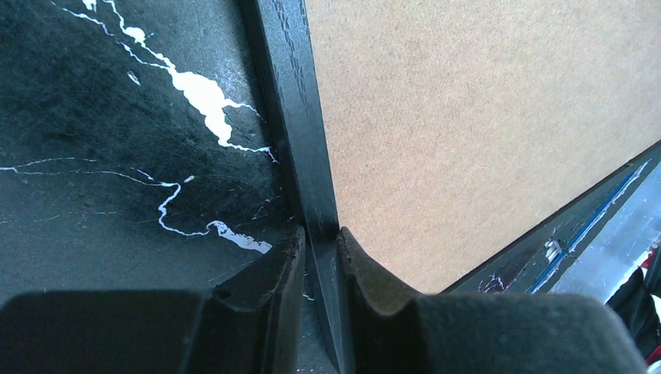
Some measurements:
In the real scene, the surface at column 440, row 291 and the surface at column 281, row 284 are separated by 8 in, point to point.
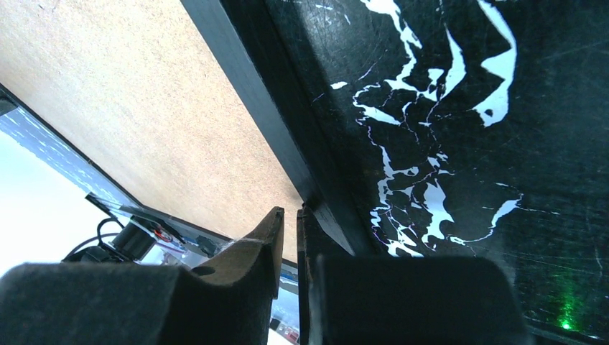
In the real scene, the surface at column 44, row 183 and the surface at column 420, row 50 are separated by 35 in, point to point.
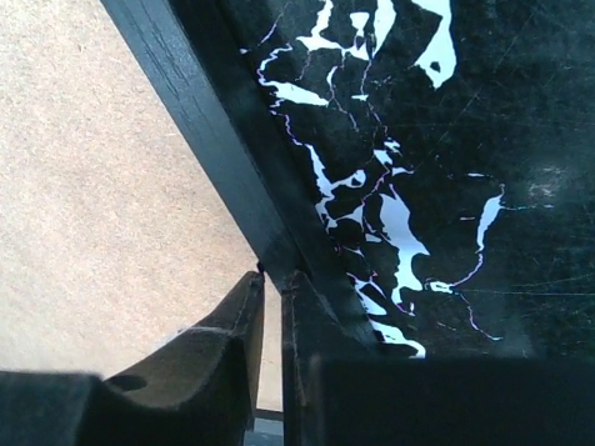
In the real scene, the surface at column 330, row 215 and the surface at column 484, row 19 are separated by 3 in, point to point.
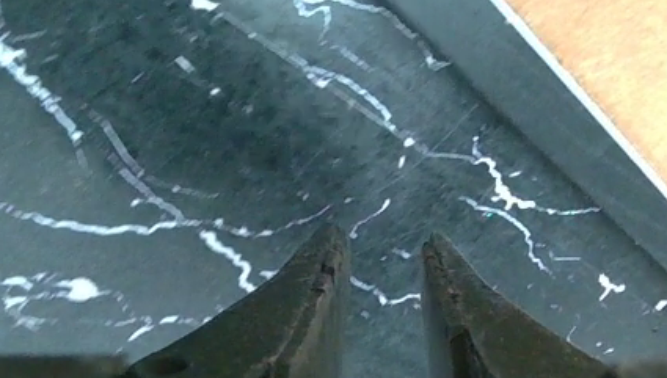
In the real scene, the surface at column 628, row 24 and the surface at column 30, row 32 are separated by 5 in, point to point.
